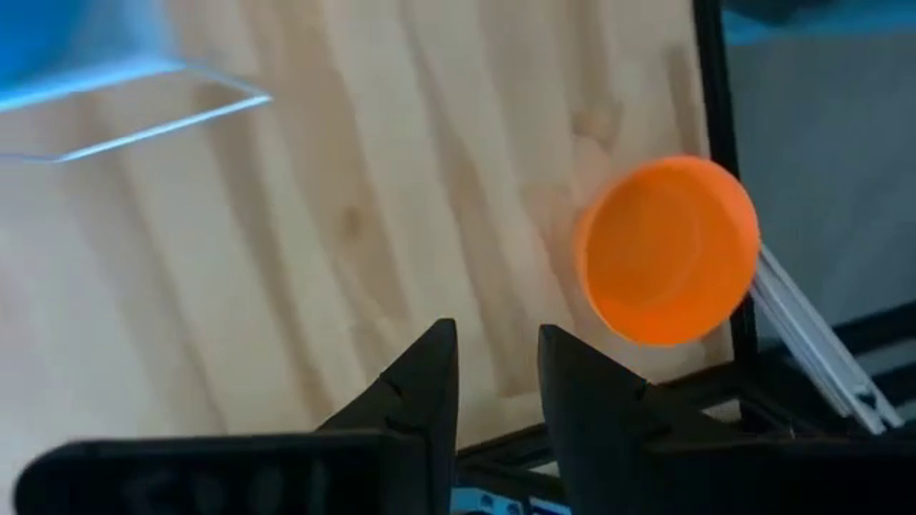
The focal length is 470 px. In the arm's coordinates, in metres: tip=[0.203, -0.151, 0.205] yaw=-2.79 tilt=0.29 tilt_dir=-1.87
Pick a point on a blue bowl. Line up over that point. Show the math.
Blue bowl: at (26, 35)
Where the gripper would land: (422, 255)
Offset right in the picture ≈ -0.214 m
Offset up in the picture ≈ 0.124 m
Picture right, in the arm's axes = (cos(yaw), sin(yaw)) = (cos(-2.79), sin(-2.79)) = (-0.939, -0.344)
Picture up, in the arm's axes = (-sin(yaw), cos(yaw)) = (0.344, -0.939)
Move = offset right × picture right + offset up × picture up = -0.214 × (-0.939, -0.344) + 0.124 × (0.344, -0.939) = (0.244, -0.043) m
Target = tip + move = (0.203, -0.151) + (0.244, -0.043) = (0.447, -0.194) m
Distance to move = √(0.244² + (-0.043)²) = 0.248 m
Already lined up (within 0.02 m)? 0.248 ≥ 0.02, so no
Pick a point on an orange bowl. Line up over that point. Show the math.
Orange bowl: at (666, 231)
Where the gripper would land: (422, 255)
Offset right in the picture ≈ 0.167 m
Offset up in the picture ≈ 0.015 m
Picture right, in the arm's axes = (cos(yaw), sin(yaw)) = (cos(-2.79), sin(-2.79)) = (-0.939, -0.344)
Picture up, in the arm's axes = (-sin(yaw), cos(yaw)) = (0.344, -0.939)
Move = offset right × picture right + offset up × picture up = 0.167 × (-0.939, -0.344) + 0.015 × (0.344, -0.939) = (-0.152, -0.072) m
Target = tip + move = (0.203, -0.151) + (-0.152, -0.072) = (0.051, -0.223) m
Distance to move = √((-0.152)² + (-0.072)²) = 0.168 m
Already lined up (within 0.02 m)? 0.168 ≥ 0.02, so no
